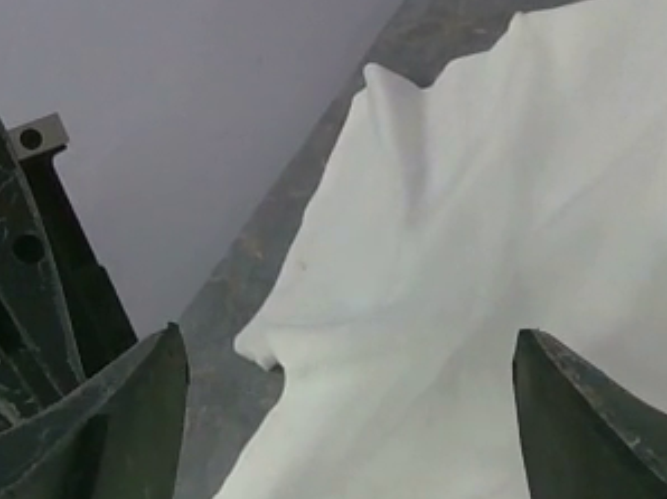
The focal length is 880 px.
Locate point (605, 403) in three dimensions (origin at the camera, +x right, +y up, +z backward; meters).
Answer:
(0.033, -0.019, -0.106)

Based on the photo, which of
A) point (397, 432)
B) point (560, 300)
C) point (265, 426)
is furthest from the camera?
point (265, 426)

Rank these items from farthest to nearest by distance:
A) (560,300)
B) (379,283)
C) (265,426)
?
(265,426)
(379,283)
(560,300)

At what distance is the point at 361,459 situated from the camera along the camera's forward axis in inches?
14.79

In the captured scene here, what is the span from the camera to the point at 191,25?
0.665m

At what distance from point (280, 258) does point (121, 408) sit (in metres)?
0.463

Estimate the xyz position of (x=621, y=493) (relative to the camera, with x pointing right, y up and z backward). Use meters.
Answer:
(0.030, -0.025, -0.090)

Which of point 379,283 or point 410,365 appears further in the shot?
point 379,283

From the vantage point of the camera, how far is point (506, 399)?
31.6cm

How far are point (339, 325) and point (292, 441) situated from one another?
0.062 meters

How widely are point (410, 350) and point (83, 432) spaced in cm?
29.2

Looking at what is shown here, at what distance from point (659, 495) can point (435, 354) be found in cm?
28.9

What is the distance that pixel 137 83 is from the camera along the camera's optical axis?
67.5 cm

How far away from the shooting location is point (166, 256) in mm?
737

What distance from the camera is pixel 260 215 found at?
25.37 inches

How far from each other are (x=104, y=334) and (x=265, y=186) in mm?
459

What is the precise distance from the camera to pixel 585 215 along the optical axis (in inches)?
12.88

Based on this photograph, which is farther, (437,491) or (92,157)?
(92,157)

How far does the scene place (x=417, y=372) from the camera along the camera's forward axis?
37.2cm

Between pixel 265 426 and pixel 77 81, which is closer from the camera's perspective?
pixel 265 426

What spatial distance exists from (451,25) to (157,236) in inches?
12.65

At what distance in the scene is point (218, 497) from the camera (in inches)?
18.59

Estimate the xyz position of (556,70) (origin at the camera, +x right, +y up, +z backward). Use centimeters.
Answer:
(10.0, 8.0, -38.7)
